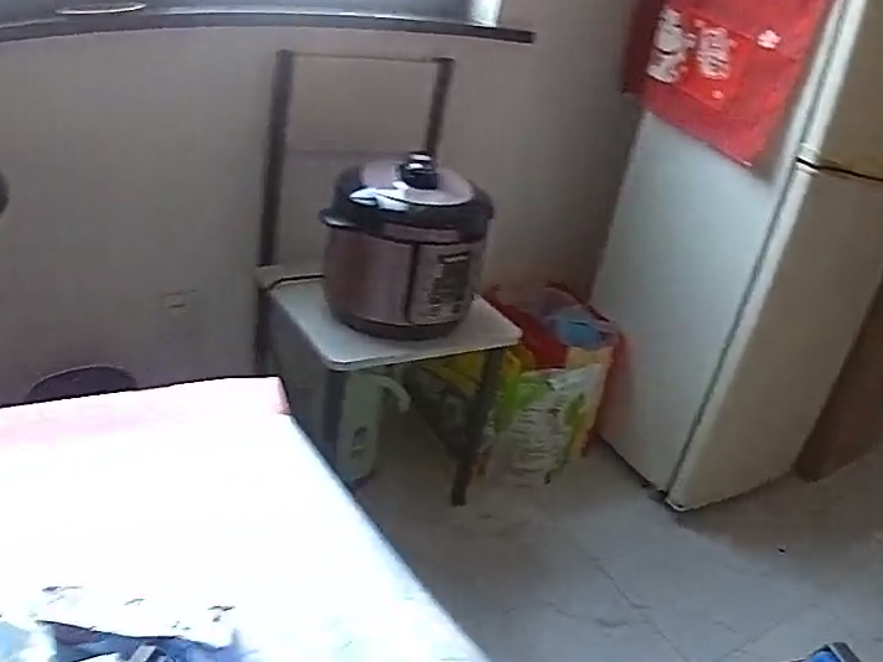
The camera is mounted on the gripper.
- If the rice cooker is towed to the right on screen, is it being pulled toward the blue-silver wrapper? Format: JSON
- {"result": "no"}
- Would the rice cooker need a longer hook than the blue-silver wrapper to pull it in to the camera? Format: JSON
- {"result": "yes"}
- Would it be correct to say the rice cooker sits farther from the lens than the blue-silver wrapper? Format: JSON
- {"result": "yes"}
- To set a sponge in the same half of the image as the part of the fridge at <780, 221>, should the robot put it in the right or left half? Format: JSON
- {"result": "right"}
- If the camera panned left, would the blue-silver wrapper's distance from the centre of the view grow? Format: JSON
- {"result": "no"}
